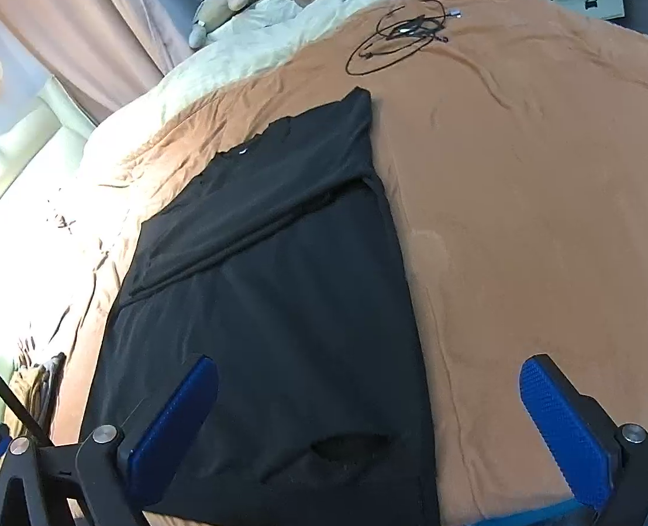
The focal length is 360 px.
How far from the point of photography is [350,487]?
0.234 m

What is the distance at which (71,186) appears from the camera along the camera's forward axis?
118.1 cm

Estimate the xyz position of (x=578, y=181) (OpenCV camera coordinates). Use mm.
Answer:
(252, -82, 297)

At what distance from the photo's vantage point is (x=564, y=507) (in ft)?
0.528

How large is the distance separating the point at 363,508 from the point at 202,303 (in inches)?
12.96

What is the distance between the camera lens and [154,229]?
0.741m

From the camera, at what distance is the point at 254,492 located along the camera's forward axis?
26.1 cm

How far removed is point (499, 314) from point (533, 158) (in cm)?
20.1

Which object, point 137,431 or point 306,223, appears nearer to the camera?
point 137,431

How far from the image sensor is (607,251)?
0.240 m

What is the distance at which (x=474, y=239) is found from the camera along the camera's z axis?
322 millimetres

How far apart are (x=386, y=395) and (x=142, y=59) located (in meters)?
1.782

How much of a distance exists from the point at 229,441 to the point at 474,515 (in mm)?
217

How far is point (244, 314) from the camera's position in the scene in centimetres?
40.6

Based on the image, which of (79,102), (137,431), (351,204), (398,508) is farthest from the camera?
(79,102)

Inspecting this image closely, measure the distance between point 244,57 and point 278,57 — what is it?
0.205 meters

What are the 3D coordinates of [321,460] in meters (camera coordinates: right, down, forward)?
(-0.005, 0.153, 0.257)

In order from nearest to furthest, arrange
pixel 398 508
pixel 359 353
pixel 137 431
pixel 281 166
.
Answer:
1. pixel 137 431
2. pixel 398 508
3. pixel 359 353
4. pixel 281 166

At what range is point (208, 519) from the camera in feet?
0.851

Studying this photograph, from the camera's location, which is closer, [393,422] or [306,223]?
[393,422]

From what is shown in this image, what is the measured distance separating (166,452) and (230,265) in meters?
0.424

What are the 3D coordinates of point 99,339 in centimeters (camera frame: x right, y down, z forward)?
(-43.7, 14.6, 60.3)
